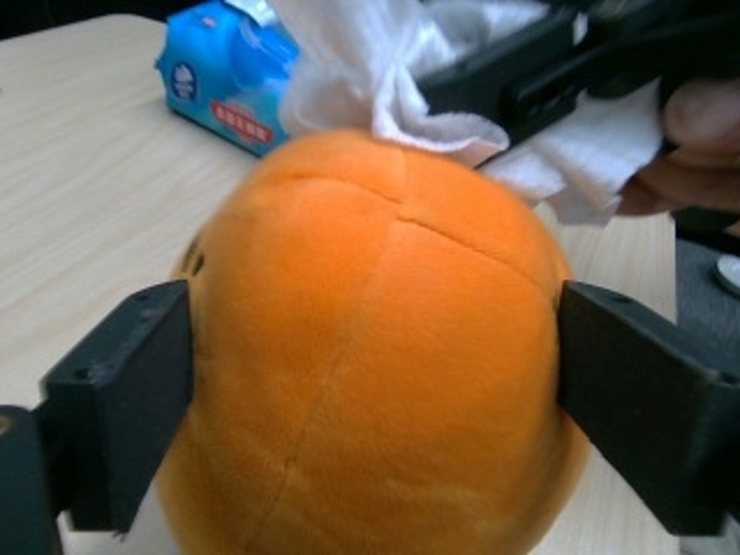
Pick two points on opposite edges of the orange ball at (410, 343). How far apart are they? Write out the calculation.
Physical size ≈ 6.4 cm
Edge pixels: (195, 343), (556, 343)
Size in pixels = 556 - 195 = 361 px
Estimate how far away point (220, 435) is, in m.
0.08
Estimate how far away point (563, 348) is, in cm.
9.2
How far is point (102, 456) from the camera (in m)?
0.06
